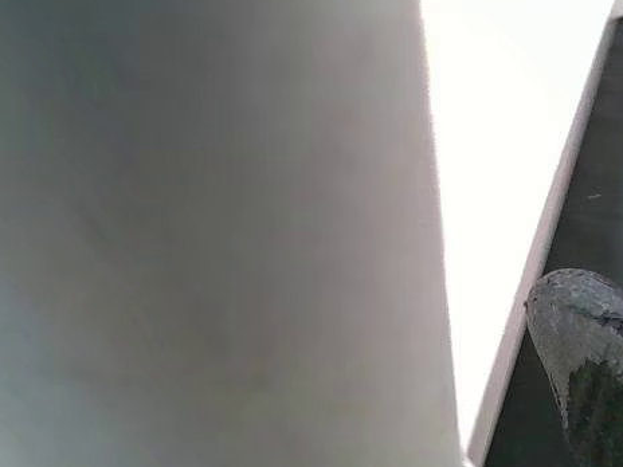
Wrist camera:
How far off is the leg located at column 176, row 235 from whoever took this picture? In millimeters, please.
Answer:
Looks like 45 millimeters.
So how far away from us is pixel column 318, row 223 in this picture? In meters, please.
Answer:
0.053 meters.
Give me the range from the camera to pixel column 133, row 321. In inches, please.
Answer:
Around 1.8 inches.
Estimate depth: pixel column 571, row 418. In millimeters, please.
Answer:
Close to 80 millimeters.
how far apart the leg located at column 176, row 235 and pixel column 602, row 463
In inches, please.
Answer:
About 2.6 inches.
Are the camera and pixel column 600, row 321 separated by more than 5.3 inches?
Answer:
no
